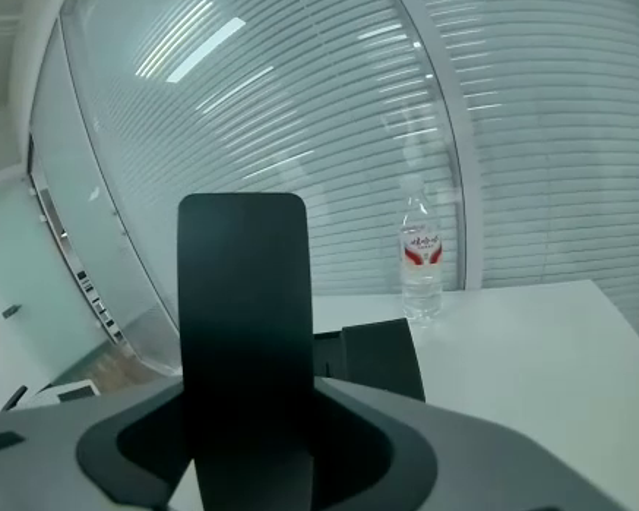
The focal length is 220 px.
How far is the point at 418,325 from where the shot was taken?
1.166ft

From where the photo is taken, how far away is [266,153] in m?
0.452

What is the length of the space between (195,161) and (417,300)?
592 mm

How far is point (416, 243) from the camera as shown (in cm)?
29.7

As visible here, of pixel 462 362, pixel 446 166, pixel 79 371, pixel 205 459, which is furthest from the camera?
pixel 79 371

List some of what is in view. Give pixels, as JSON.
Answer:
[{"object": "glass wall", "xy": [233, 35]}]

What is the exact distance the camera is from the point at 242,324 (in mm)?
72

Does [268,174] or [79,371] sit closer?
[268,174]

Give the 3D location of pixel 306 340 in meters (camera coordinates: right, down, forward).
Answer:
(-0.004, 0.030, 0.076)

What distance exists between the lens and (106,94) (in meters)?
0.457

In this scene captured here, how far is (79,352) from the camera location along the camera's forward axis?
1.391 m

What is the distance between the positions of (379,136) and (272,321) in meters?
0.411

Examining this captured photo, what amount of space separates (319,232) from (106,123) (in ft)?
2.856

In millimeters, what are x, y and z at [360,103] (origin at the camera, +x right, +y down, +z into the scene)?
(84, -271, 369)

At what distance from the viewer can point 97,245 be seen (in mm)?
852

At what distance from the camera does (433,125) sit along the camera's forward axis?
1.154ft

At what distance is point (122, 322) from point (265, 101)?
179.8cm

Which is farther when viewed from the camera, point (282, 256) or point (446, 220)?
point (446, 220)
